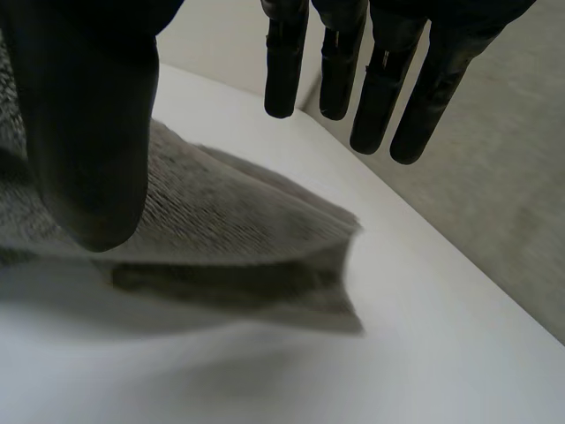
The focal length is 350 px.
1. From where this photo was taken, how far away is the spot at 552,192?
Maybe 52.0cm.
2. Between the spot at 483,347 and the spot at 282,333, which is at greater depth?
The spot at 483,347, it's more distant.
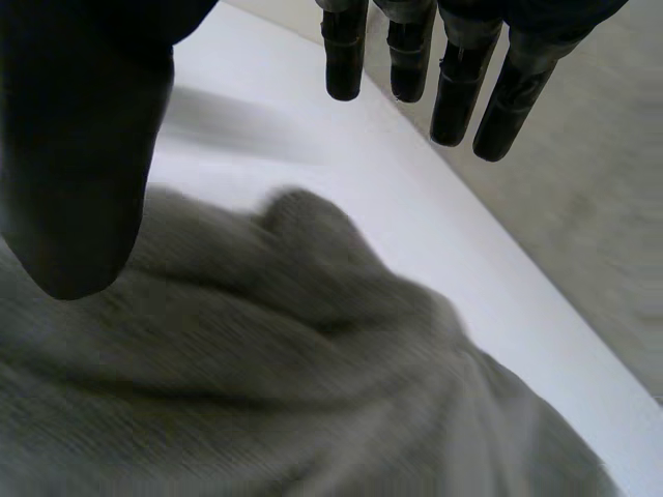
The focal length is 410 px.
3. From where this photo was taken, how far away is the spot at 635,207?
Maybe 57.3cm.
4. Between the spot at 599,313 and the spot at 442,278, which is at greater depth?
The spot at 599,313, it's more distant.
